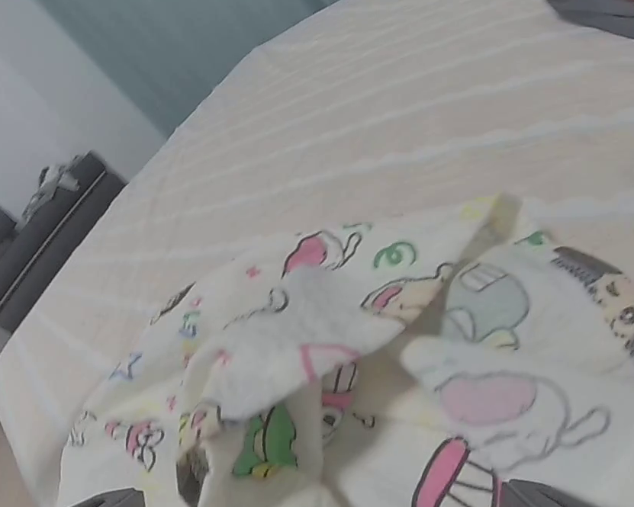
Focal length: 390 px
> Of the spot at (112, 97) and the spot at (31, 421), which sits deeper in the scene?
the spot at (112, 97)
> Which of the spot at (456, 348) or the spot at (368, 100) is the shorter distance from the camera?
the spot at (456, 348)
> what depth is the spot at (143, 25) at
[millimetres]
1889 mm
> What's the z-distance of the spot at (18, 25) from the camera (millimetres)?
1916 mm
